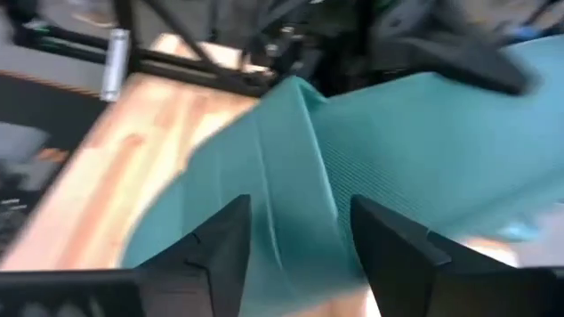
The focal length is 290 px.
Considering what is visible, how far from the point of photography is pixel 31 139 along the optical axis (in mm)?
530

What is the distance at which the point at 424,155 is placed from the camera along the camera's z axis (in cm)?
13.5

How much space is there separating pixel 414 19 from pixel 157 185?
0.494 meters

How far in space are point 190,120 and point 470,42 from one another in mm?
576

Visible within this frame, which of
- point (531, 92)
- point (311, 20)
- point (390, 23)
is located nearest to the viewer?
point (531, 92)

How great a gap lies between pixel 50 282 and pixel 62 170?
593mm

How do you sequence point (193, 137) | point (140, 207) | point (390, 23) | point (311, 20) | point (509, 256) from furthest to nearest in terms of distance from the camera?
point (193, 137) → point (140, 207) → point (509, 256) → point (311, 20) → point (390, 23)

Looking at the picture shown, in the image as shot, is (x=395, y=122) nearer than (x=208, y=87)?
Yes

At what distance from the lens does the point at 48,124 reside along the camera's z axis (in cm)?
55.8

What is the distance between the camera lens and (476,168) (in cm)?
13.0

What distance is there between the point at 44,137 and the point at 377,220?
0.657m

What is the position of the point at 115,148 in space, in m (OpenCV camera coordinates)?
(-0.323, -0.020, 0.555)

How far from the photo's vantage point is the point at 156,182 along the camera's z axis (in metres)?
0.529

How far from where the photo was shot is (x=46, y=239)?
432 mm

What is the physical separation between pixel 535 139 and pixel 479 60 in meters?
0.044

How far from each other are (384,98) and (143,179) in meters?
0.495

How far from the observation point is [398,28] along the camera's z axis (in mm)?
153

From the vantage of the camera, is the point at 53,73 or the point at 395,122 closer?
the point at 395,122

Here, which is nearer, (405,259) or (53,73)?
(405,259)

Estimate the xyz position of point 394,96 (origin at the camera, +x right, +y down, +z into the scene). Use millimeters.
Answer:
(56, -31, 144)

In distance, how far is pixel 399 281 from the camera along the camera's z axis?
0.076 meters

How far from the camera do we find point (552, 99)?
0.422ft

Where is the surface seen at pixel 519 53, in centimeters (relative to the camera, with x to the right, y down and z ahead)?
(11.5, -5.0, 13.9)
